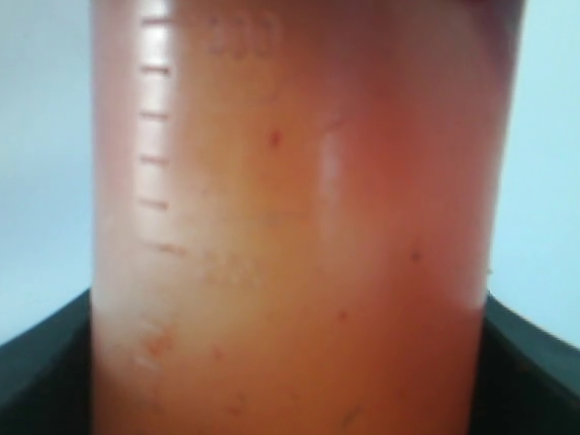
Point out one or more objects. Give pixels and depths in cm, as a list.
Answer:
- bottle (286, 221): 6.2 cm

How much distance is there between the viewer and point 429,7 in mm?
61

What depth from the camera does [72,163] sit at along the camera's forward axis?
416 millimetres

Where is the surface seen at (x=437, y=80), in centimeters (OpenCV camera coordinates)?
(1.9, -1.8, 6.4)

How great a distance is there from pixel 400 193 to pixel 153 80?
0.036 metres

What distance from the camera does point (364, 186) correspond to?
6.3 centimetres

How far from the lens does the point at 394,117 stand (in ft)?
0.204

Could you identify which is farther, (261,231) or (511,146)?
(511,146)

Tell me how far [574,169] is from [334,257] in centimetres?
33.0

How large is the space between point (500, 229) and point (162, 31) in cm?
46.3

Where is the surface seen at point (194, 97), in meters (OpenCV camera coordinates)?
(-0.012, -0.015, 0.062)

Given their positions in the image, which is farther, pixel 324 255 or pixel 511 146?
pixel 511 146

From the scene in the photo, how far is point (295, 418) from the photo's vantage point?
0.223 feet

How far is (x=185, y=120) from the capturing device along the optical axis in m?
0.063

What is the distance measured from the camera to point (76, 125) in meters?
0.415

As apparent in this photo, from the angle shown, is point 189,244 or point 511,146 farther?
point 511,146

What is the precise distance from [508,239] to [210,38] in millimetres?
471

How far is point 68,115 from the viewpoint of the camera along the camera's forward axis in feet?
1.351
